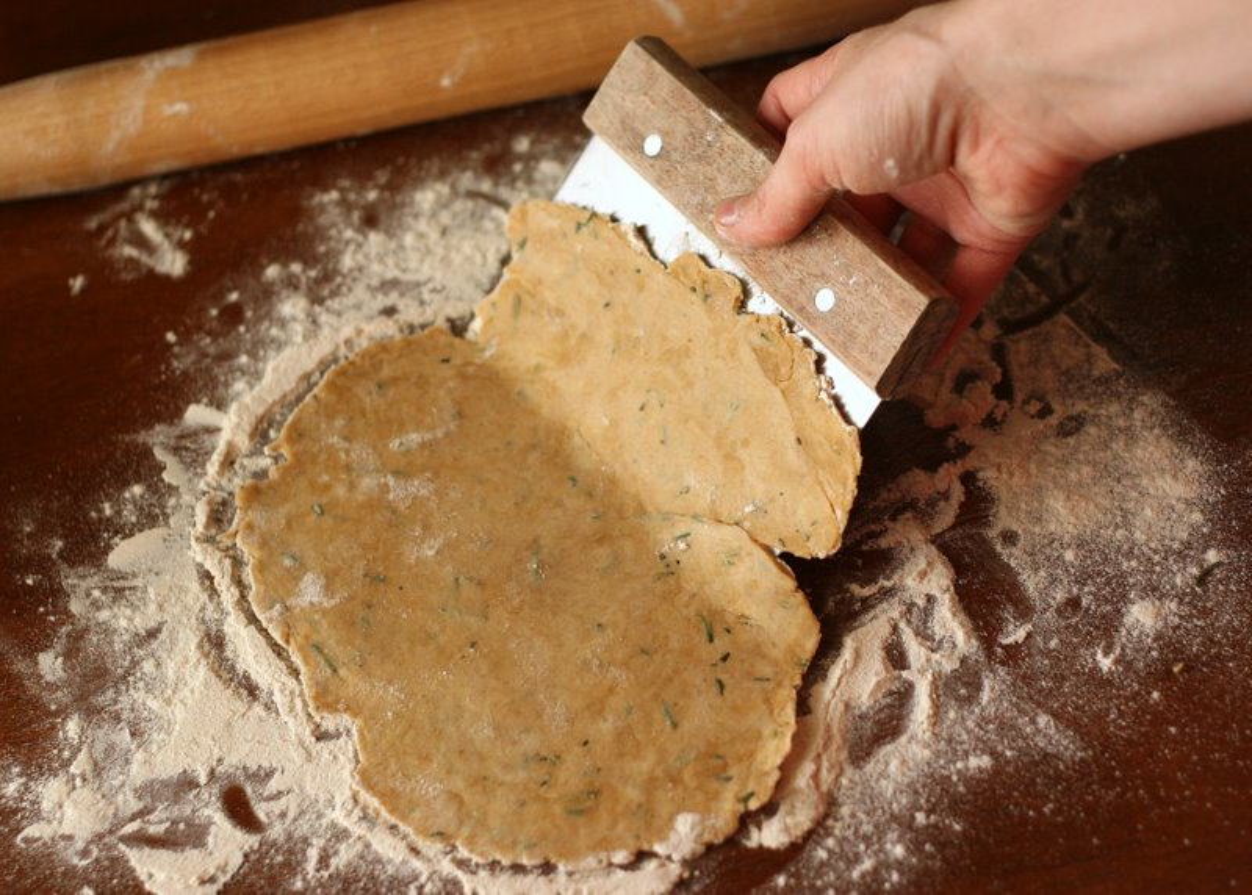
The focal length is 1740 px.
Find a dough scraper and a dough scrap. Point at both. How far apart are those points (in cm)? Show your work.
Dough scraper: at (797, 279), depth: about 59.0 cm
Dough scrap: at (557, 556), depth: about 61.5 cm
Offset across the image: about 12.6 cm
Depth offset = 61.5 - 59.0 = 2.5 cm
Distance = sqrt(offset across the image^2 + depth offset^2) = sqrt(12.6^2 + 2.5^2) = 12.8 cm
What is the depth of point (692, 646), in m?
0.597
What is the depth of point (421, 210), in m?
0.713
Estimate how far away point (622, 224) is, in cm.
63.0
